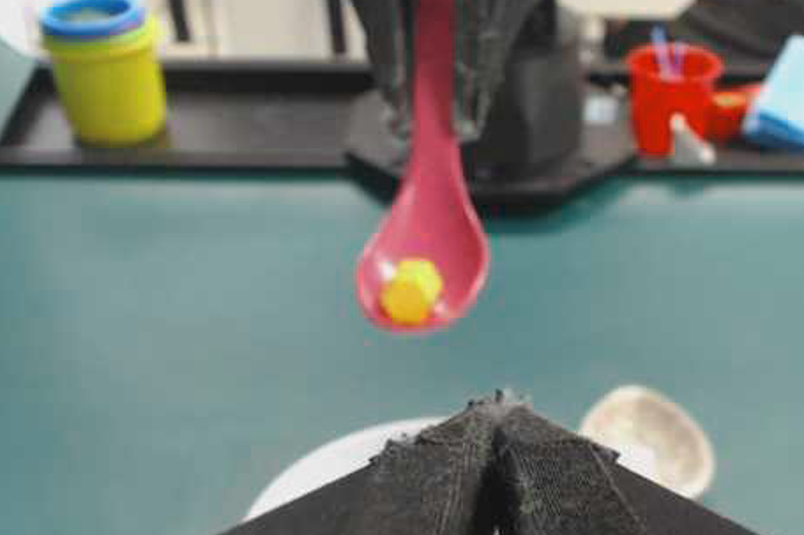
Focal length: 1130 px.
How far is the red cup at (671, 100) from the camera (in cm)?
80.5
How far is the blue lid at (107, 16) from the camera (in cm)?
75.7
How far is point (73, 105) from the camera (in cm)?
76.5
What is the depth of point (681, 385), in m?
0.57
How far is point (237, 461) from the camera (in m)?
0.52
